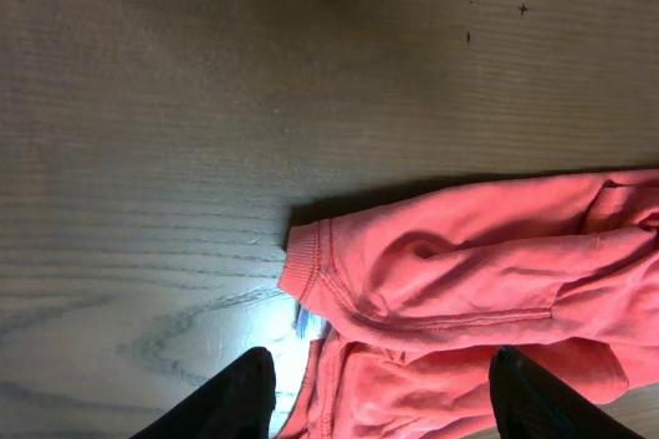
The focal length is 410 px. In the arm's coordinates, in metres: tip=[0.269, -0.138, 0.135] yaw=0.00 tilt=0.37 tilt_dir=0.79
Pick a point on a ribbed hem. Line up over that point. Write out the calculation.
Ribbed hem: pixel (308, 254)
Where the gripper would land: (320, 243)
Error right in the image ≈ -0.006 m
Error up in the image ≈ -0.005 m
Image right, in the arm's axes = (cos(yaw), sin(yaw)) = (cos(0.00), sin(0.00)) = (1.000, 0.000)
Image up, in the arm's axes = (-sin(yaw), cos(yaw)) = (0.000, 1.000)
Move = error right · image right + error up · image up = -0.006 · (1.000, 0.000) + (-0.005) · (0.000, 1.000) = (-0.006, -0.005) m
Target = tip + move = (0.269, -0.138) + (-0.006, -0.005) = (0.263, -0.143) m
Length of the move = √((-0.006)² + (-0.005)²) = 0.008 m
Lined up before the move (within 0.02 m)? 0.008 < 0.02, so yes
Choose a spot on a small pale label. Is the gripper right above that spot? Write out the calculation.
Small pale label: pixel (304, 325)
Where the gripper would land: (320, 243)
Error right in the image ≈ -0.008 m
Error up in the image ≈ -0.055 m
Image right, in the arm's axes = (cos(yaw), sin(yaw)) = (cos(0.00), sin(0.00)) = (1.000, 0.000)
Image up, in the arm's axes = (-sin(yaw), cos(yaw)) = (0.000, 1.000)
Move = error right · image right + error up · image up = -0.008 · (1.000, 0.000) + (-0.055) · (0.000, 1.000) = (-0.008, -0.055) m
Target = tip + move = (0.269, -0.138) + (-0.008, -0.055) = (0.261, -0.193) m
Length of the move = √((-0.008)² + (-0.055)²) = 0.056 m
Lined up (within 0.02 m)? 0.056 ≥ 0.02, so no
